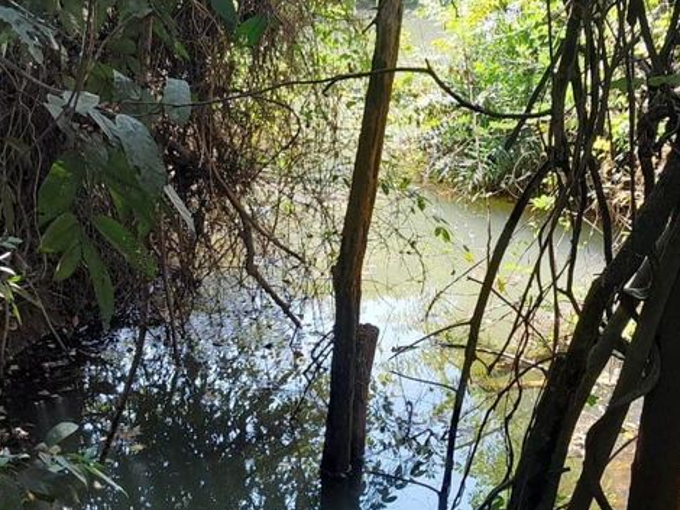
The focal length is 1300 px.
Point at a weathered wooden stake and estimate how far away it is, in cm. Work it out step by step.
Pixel: (362, 391)
Edges: (355, 474), (368, 325)
Span in the image = √((368 - 355)² + (474 - 325)²) = 150 px
Actual span ≈ 54.2 cm
Depth = focal length · actual span / span in the image = 1300 · 54.2 / 150 = 469.7 cm
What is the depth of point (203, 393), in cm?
548.8
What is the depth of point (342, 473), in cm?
476.8
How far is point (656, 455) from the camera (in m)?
1.812
